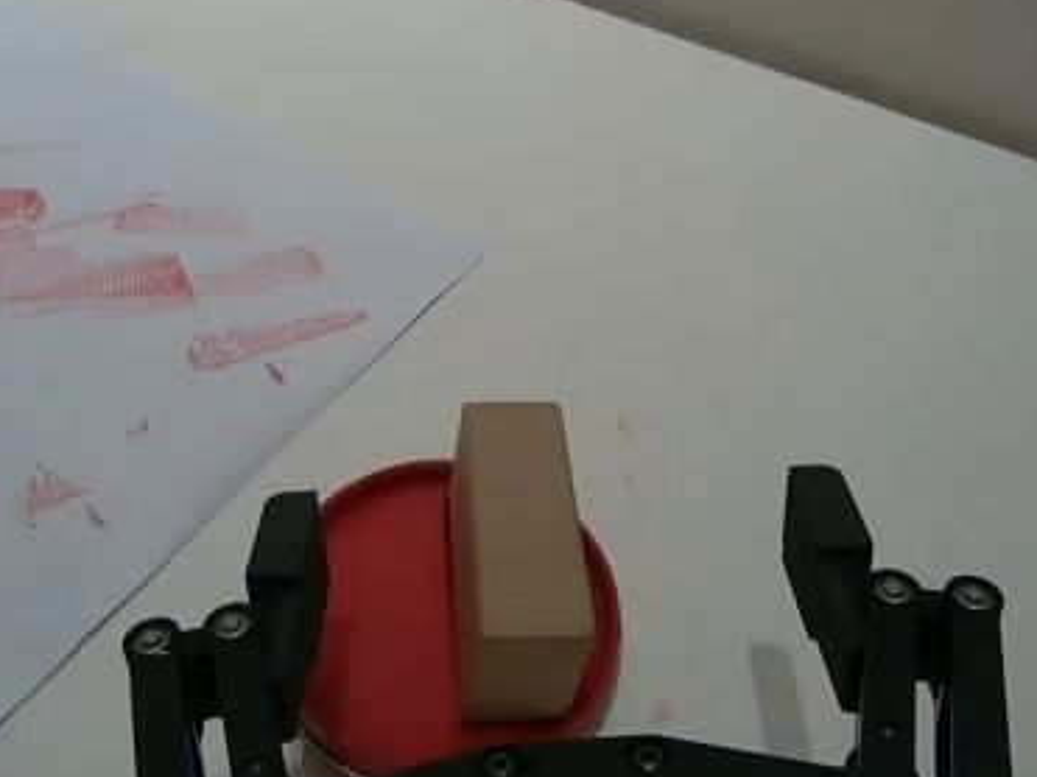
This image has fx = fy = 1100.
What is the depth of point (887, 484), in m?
0.26
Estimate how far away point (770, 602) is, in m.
0.23
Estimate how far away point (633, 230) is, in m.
0.31
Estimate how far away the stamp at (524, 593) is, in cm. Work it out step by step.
True size ≈ 5.4 cm
Edges: (515, 404), (530, 720)
Apparent size = √((530 - 515)² + (720 - 404)²) = 316 px
Depth = focal length × true size / apparent size = 1100 × 5.4 / 316 = 18.8 cm
